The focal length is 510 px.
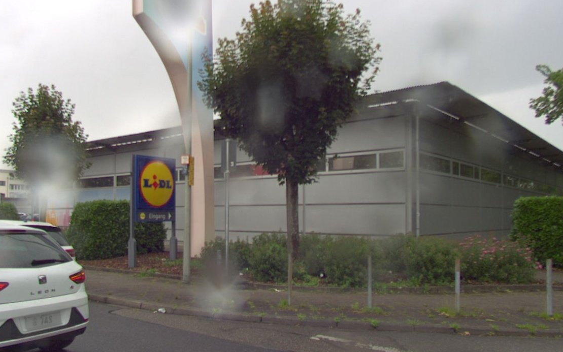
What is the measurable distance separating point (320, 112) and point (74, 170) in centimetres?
1175

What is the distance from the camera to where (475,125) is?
2120 cm

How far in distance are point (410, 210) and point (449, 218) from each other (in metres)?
3.39

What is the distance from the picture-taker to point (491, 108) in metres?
18.3

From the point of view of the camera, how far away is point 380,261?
997 cm

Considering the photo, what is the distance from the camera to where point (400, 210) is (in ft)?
54.0

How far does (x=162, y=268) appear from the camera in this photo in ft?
41.5

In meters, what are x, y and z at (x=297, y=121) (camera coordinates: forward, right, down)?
(11.76, 0.34, -1.20)

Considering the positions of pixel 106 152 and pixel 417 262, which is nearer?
pixel 417 262

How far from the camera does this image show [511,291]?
9838 millimetres

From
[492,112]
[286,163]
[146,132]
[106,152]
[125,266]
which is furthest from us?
[106,152]

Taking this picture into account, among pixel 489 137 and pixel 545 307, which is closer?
pixel 545 307

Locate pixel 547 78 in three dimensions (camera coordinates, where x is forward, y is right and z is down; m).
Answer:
(31.31, 14.87, -5.28)

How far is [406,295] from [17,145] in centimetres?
1519

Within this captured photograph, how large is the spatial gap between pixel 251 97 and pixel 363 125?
7201 mm

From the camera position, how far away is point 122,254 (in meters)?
15.3

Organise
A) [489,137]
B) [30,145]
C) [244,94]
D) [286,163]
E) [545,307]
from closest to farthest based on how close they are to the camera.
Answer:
[545,307], [244,94], [286,163], [30,145], [489,137]

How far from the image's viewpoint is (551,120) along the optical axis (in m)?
29.9

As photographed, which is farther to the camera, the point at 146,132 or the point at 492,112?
the point at 146,132

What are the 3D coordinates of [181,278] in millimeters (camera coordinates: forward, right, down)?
(11238, -2263, 2270)

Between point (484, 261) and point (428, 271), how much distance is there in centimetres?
114

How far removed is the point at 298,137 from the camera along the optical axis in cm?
1198

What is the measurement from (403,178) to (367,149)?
1527mm
